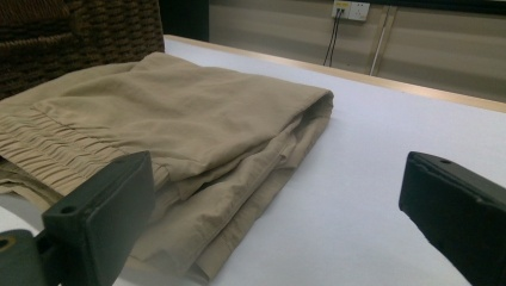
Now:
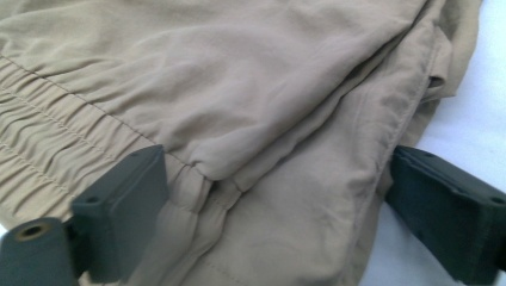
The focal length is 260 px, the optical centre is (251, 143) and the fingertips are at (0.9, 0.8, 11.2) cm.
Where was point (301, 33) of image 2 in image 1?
[228, 130]
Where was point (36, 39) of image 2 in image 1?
[68, 111]
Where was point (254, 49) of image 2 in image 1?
[202, 134]
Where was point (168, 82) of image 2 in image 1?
[149, 141]
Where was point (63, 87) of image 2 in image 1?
[85, 134]
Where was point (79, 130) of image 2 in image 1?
[92, 151]
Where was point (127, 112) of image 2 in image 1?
[122, 146]
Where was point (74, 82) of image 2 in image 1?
[92, 133]
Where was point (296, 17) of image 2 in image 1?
[228, 122]
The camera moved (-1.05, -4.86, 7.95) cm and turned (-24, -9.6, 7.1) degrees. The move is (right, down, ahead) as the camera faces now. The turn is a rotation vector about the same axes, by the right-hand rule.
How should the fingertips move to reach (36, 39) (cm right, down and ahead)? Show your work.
Match in image 1: (68, 111)
Lens distortion: small
Corrected for the turn = (68, 111) rotated by (24, 9.6, -7.1) degrees = (100, 20)
Shift in x = 100 - 36 = 64 px
Pixels from centre = 100 - 251 = -151 px
Depth = (focal length * move right - pixels from centre * move ahead) / shift = (260 * (-1.05) - (-151) * 7.95) / 64 = (-273 - (-1200.45)) / 64 = 927.45 / 64 = 14.5 cm
Right of the camera: about -12.2 cm
Down from the camera: about -5.9 cm
Offset = (right, down, depth) - fingertips = (-12.2, -5.9, 14.5) - (0.9, 0.8, 11.2) = (-13.1, -6.7, 3.3) cm
If I closed now, would that point be between the fingertips? no
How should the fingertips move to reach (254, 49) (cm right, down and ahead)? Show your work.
Match in image 1: (202, 134)
Lens distortion: small, but the parallax is too slight for a reliable depth
Depth: about 11.3 cm
Right of the camera = (x - centre x) * depth / focal length = (254 - 251) * 11.3 / 260 = 0.1 cm
Down from the camera = (y - centre y) * depth / focal length = (49 - 143) * 11.3 / 260 = -4.1 cm
Offset = (right, down, depth) - fingertips = (0.1, -4.1, 11.3) - (0.9, 0.8, 11.2) = (-0.8, -4.9, 0.1) cm
If I closed now, would that point be between the fingertips? no
